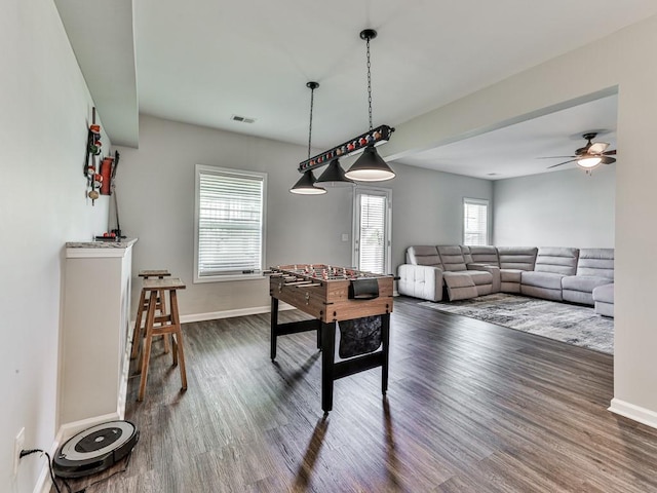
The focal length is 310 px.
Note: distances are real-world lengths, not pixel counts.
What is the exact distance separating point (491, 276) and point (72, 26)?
23.3 ft

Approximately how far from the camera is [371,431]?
6.52ft

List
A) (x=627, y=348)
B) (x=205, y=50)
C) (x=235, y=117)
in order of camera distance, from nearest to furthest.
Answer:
(x=627, y=348)
(x=205, y=50)
(x=235, y=117)

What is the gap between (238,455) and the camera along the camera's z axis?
1759mm

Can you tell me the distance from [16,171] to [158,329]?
157 centimetres

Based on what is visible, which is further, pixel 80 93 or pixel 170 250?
pixel 170 250

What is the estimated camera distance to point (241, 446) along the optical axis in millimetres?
1837

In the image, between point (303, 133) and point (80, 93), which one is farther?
point (303, 133)

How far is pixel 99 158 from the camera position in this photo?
9.98ft

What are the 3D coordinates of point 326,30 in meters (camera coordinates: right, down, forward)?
(-0.01, -1.66, 2.38)

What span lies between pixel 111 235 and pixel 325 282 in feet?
6.52

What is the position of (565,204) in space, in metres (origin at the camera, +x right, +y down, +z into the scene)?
(5.24, -0.92, 6.86)

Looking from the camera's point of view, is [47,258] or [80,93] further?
[80,93]

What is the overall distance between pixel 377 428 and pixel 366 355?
56 centimetres

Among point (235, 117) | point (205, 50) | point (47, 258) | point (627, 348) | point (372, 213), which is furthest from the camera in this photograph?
point (372, 213)

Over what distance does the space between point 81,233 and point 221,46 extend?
187 cm

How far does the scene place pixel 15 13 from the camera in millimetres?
1154

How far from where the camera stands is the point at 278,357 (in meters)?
3.14

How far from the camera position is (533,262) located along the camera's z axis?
22.9 feet

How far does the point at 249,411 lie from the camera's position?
2.20 meters

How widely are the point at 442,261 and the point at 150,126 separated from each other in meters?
5.84

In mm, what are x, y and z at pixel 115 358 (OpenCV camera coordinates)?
(-1339, 707, 1950)

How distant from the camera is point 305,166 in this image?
3.39 metres
